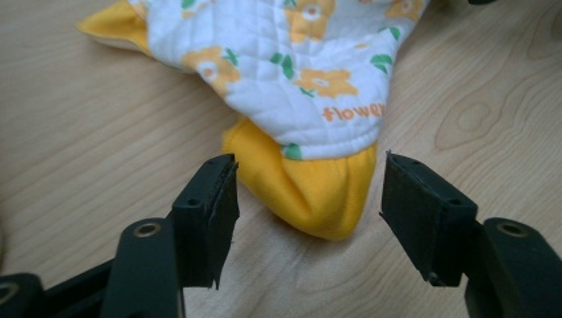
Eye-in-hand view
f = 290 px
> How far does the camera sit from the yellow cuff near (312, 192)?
0.112 metres
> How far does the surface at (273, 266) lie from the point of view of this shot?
0.122 metres
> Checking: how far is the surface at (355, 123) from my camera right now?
0.123 metres
